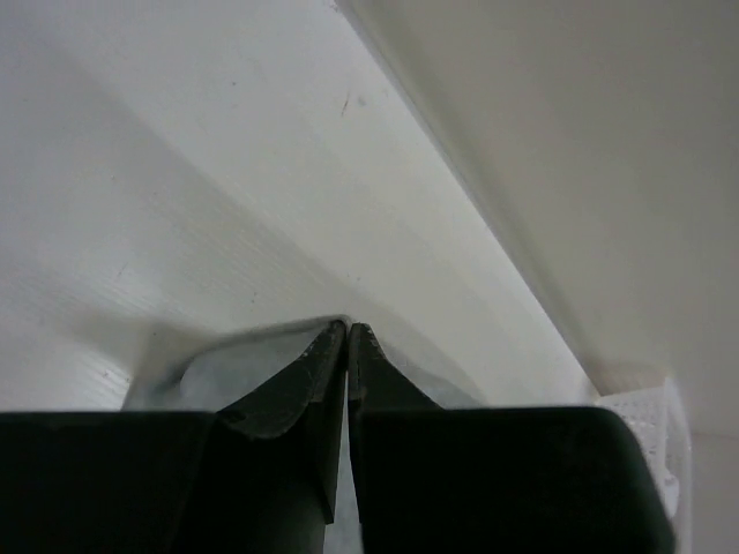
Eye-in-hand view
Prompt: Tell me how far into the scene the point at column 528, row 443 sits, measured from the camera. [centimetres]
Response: 3.2 cm

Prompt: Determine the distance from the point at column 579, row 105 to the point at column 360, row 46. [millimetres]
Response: 195 mm

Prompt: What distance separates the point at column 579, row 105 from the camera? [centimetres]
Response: 38.8 cm

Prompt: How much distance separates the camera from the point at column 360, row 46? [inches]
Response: 14.4 in

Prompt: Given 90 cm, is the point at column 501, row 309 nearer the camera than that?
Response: yes

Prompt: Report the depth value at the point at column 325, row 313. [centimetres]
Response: 31.9 cm

